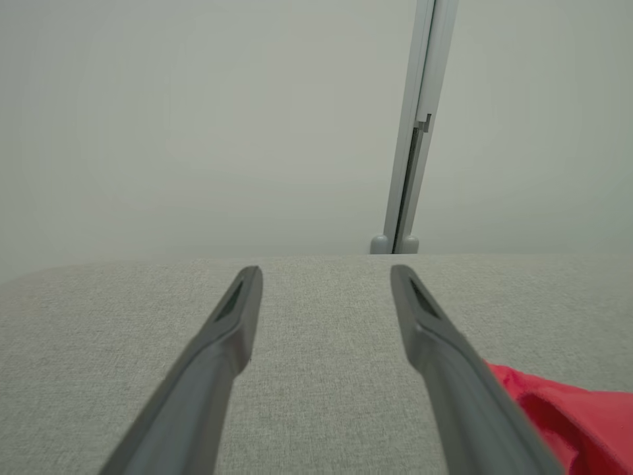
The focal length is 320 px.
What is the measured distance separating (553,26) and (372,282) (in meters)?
0.62

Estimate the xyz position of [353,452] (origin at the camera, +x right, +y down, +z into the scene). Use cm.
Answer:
(2.2, 12.5, 17.8)

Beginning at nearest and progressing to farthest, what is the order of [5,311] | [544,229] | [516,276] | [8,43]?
[5,311]
[516,276]
[8,43]
[544,229]

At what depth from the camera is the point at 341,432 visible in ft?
0.62

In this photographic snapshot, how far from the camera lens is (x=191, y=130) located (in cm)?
62.9

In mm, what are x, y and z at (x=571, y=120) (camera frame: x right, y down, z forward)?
(540, -250, 643)

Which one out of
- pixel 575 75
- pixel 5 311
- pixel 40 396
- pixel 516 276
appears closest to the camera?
pixel 40 396

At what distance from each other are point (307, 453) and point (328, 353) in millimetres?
79

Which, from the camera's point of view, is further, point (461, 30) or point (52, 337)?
point (461, 30)

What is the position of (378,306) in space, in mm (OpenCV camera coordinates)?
(60, 66, 303)

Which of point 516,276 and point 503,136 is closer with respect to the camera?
point 516,276

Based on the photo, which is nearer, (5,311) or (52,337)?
(52,337)

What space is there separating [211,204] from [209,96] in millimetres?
211

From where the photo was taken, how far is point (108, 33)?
552 millimetres

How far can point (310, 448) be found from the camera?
18.1 centimetres

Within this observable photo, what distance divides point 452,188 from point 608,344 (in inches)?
19.60

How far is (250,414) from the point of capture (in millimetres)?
200

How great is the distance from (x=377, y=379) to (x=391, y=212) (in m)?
0.54

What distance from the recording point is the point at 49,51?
0.56 metres

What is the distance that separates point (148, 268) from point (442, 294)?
331 mm

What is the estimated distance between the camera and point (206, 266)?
380 millimetres

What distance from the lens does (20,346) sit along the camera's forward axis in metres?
0.26

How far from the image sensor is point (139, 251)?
730 millimetres
